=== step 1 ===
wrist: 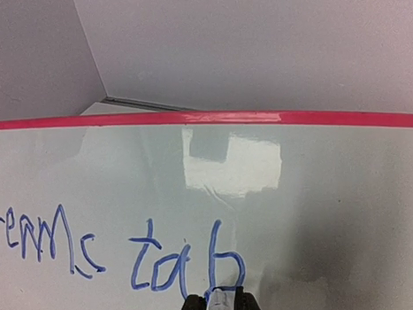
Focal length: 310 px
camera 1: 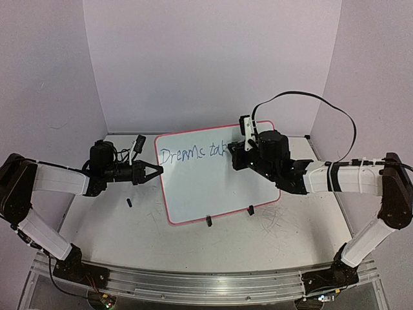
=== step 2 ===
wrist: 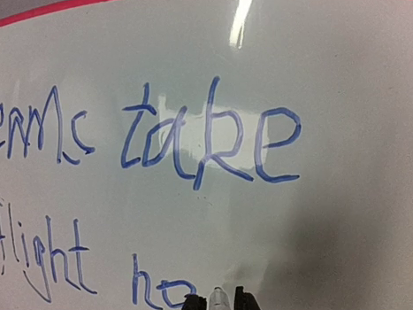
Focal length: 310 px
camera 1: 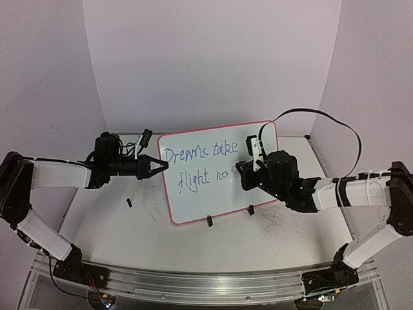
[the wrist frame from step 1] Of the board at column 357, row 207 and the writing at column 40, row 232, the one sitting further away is the writing.
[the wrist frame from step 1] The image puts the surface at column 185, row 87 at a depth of 64 cm.
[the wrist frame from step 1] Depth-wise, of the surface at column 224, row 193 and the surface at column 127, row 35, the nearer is the surface at column 224, row 193.
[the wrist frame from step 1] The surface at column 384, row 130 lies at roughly 11 cm from the camera.
